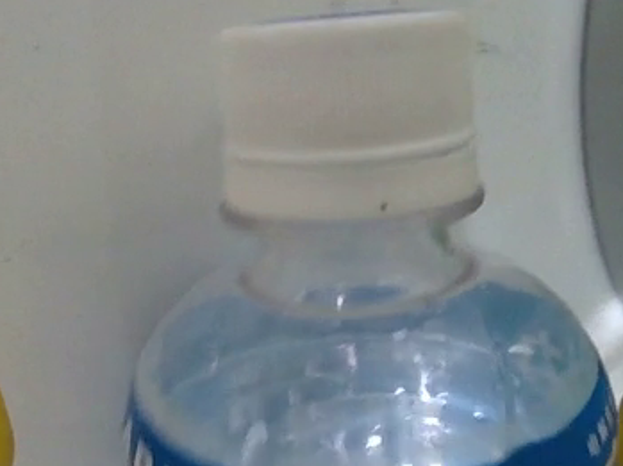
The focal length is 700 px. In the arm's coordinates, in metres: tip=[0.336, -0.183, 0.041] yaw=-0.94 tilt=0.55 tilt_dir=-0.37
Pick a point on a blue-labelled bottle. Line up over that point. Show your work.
Blue-labelled bottle: pixel (370, 415)
Where the gripper would land: (309, 420)
Error right in the image ≈ -0.003 m
Error up in the image ≈ 0.012 m
Image right, in the arm's axes = (cos(yaw), sin(yaw)) = (cos(-0.94), sin(-0.94)) = (0.590, -0.808)
Image up, in the arm's axes = (-sin(yaw), cos(yaw)) = (0.808, 0.590)
Move = error right × image right + error up × image up = -0.003 × (0.590, -0.808) + 0.012 × (0.808, 0.590) = (0.008, 0.010) m
Goal = tip + move = (0.336, -0.183) + (0.008, 0.010) = (0.344, -0.173) m
Length of the move = √(0.008² + 0.010²) = 0.013 m
Lined up before moving (within 0.02 m)? 0.013 < 0.02, so yes
